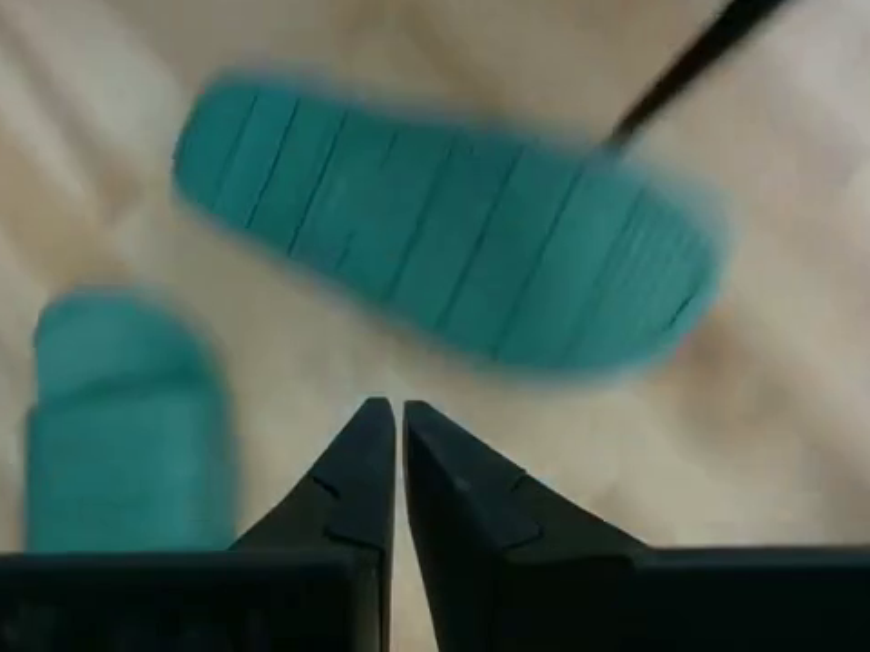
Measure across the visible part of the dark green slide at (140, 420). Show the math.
Actual span ≈ 9.6 cm
Endpoints: (29, 420), (227, 420)
Span in the image = 227 - 29 = 198 px
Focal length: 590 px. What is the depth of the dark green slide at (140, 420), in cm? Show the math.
Distance from the camera = focal length · actual span / span in the image = 590 · 9.6 / 198 = 28.6 cm
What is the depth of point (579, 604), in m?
0.041
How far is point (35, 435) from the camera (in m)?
0.289
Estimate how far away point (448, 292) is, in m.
0.259
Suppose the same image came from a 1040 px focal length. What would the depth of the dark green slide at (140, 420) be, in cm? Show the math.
Distance from the camera = focal length · actual span / span in the image = 1040 · 9.6 / 198 = 50.4 cm
